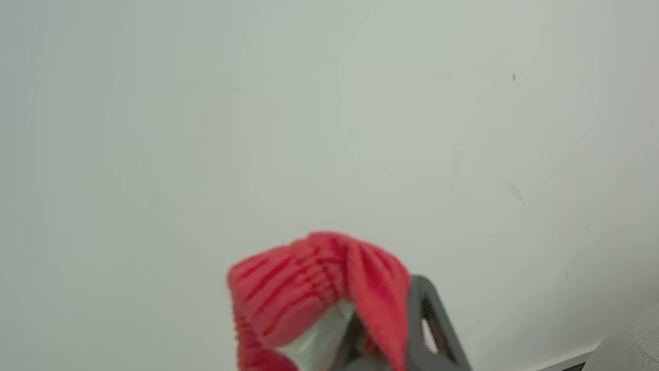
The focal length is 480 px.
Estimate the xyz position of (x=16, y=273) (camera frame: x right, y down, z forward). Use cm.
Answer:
(-33.5, 9.5, 53.7)

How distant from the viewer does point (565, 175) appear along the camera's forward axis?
72.0 cm

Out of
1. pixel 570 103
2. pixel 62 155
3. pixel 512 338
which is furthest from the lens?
pixel 512 338

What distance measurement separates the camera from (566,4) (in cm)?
63.7

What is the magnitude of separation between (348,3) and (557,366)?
2.457ft

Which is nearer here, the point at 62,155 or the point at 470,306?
the point at 62,155

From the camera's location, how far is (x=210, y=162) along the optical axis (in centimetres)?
56.5

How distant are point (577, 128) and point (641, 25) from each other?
0.171 m

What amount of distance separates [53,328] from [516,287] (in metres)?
0.662

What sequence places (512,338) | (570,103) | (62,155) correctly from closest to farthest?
(62,155) → (570,103) → (512,338)

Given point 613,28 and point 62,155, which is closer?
point 62,155

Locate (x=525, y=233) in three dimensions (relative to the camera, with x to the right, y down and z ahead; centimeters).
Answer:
(31.3, 7.5, 73.1)

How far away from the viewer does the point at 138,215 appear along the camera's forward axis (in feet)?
1.831

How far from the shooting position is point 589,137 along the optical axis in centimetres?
71.2

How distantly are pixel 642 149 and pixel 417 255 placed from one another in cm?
43.4

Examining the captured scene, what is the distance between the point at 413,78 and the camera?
60.6 cm

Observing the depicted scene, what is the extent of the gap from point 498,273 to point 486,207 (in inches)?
4.89

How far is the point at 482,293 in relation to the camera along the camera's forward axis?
29.19 inches

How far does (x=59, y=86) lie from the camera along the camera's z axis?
1.661 ft

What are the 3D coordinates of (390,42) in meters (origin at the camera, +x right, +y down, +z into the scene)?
(0.074, -0.167, 0.587)

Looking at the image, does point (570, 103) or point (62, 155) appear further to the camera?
point (570, 103)

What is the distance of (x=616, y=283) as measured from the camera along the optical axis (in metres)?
0.837

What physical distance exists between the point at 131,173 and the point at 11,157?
108 mm
